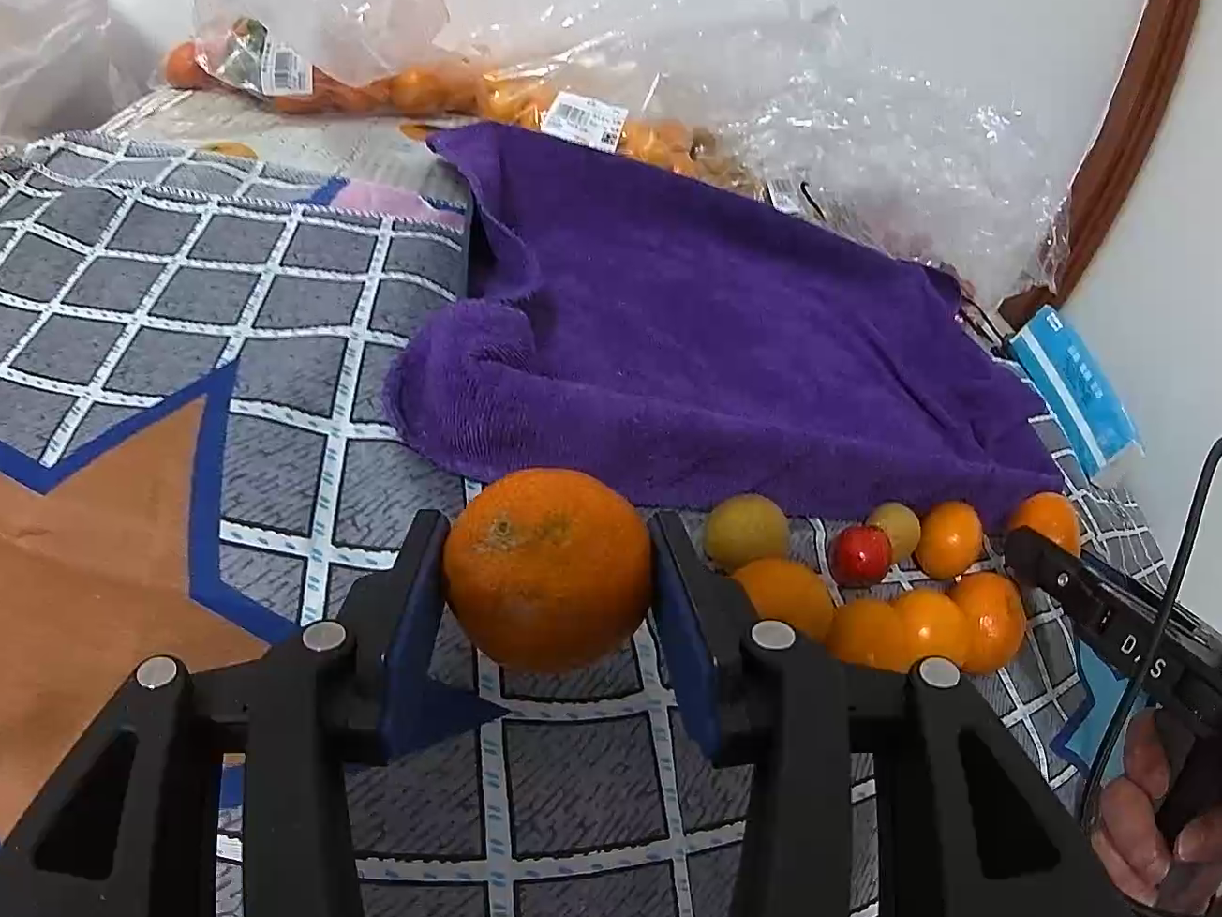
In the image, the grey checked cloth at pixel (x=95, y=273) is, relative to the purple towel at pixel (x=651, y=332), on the left.
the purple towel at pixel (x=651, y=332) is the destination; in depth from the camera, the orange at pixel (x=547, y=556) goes farther
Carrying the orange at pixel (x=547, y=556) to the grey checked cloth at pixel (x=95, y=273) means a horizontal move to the left in the frame.
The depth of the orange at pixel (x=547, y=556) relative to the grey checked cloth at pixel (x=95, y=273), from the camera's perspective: closer.
